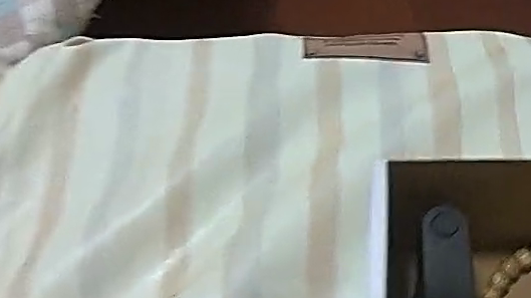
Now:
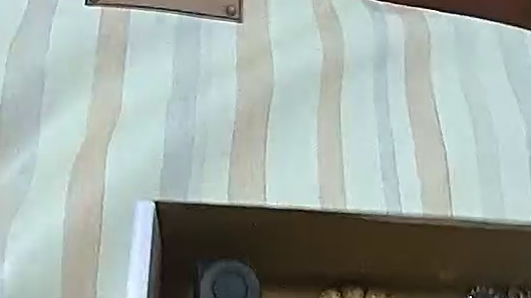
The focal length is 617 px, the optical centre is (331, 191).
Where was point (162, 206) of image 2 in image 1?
[394, 167]
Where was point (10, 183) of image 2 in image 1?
[259, 188]
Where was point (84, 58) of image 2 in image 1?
[308, 97]
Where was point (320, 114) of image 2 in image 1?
[500, 124]
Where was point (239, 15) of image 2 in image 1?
[426, 57]
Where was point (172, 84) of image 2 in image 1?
[381, 111]
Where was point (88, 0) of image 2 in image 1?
[305, 55]
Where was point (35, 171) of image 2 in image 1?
[279, 179]
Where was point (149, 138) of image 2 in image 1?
[368, 150]
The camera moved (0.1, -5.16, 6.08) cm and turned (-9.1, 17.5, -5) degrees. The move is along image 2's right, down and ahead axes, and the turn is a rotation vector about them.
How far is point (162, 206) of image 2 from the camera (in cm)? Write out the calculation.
Match in image 1: (394, 167)
Lens distortion: small
Corrected for the turn = (394, 167) rotated by (9.1, -17.5, 5) degrees = (209, 63)
Disparity in y = 63 - 206 = -143 px
Pixels from centre = 63 - 191 = -128 px
Depth = (focal length * move down - pixels from centre * move ahead) / disparity = (617 * (-5.16) - (-128) * 6.08) / (-143) = (-3183.72 - (-778.24)) / (-143) = -2405.48 / (-143) = 16.8 cm
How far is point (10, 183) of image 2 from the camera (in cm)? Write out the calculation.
Match in image 1: (259, 188)
Lens distortion: too large to triangulate
Estimated depth ≈ 21.5 cm
